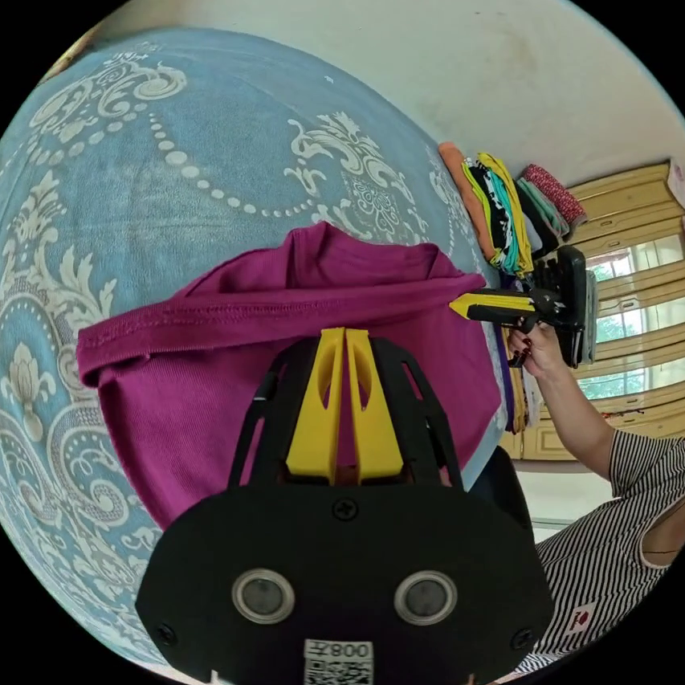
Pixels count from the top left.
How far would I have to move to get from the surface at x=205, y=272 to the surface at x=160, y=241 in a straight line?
Approximately 53mm

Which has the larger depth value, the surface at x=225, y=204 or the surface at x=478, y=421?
The surface at x=478, y=421

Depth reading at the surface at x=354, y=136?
Approximately 339mm

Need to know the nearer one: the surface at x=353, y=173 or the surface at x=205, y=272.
The surface at x=205, y=272

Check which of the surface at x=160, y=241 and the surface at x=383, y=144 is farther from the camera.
The surface at x=383, y=144

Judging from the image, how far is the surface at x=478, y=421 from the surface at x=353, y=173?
Approximately 550mm

